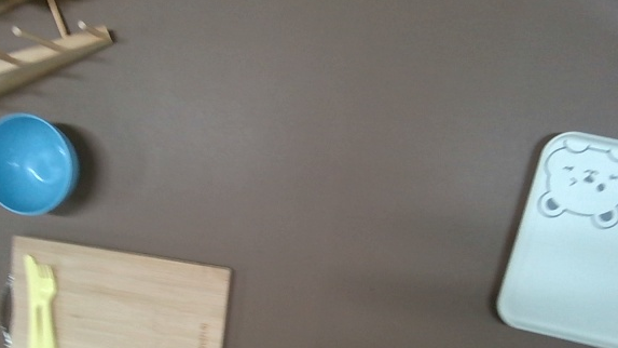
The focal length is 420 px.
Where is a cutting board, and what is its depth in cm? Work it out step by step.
Location: (156, 310)
Endpoints: (12, 314), (221, 346)
Size in pixels = √((221 − 12)² + (346 − 314)²) = 211 px
True size ≈ 32.8 cm
Depth = focal length × true size / size in pixels = 420 × 32.8 / 211 = 65.3 cm
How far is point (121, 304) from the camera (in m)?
0.613
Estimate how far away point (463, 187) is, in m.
0.560
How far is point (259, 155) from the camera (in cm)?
58.1
